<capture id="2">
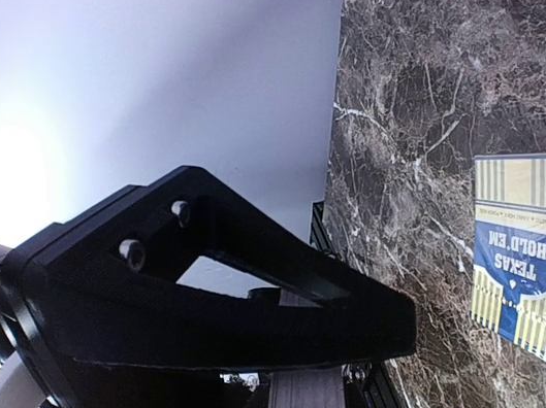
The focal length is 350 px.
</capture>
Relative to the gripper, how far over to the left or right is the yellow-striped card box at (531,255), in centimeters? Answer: My estimate is 9.9 cm right.
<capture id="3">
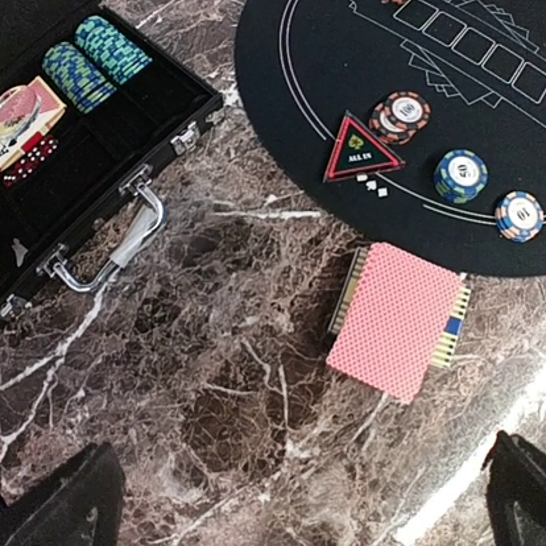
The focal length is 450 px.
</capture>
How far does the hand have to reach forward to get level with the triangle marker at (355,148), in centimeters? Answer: About 30.4 cm, forward only.
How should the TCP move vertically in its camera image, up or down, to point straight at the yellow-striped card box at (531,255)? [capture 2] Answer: Head up to aim at the yellow-striped card box at (531,255).
